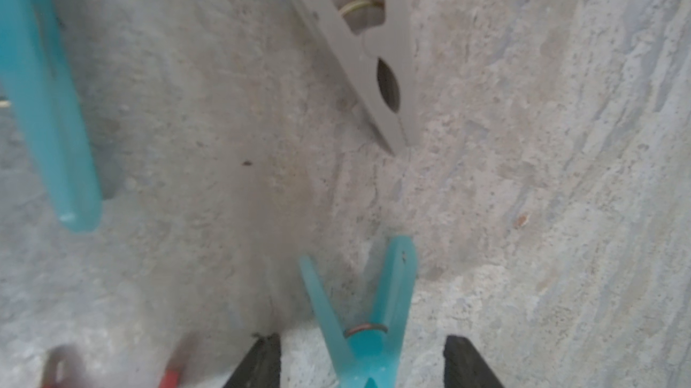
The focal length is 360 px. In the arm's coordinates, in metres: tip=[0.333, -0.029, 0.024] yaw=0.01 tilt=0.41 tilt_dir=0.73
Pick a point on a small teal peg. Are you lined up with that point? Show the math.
Small teal peg: pixel (366, 384)
Spot straight below the gripper: (362, 350)
Offset right in the picture ≈ 0.002 m
Offset up in the picture ≈ -0.010 m
Picture right, in the arm's axes = (cos(yaw), sin(yaw)) = (cos(0.01), sin(0.01)) = (1.000, 0.010)
Picture up, in the arm's axes = (-sin(yaw), cos(yaw)) = (-0.010, 1.000)
Move = offset right * picture right + offset up * picture up = 0.002 * (1.000, 0.010) + (-0.010) * (-0.010, 1.000) = (0.002, -0.010) m
Target = tip + move = (0.333, -0.029) + (0.002, -0.010) = (0.335, -0.039) m
Length of the move = sqrt(0.002^2 + (-0.010)^2) = 0.010 m
Lined up (within 0.02 m)? 0.010 < 0.02, so yes
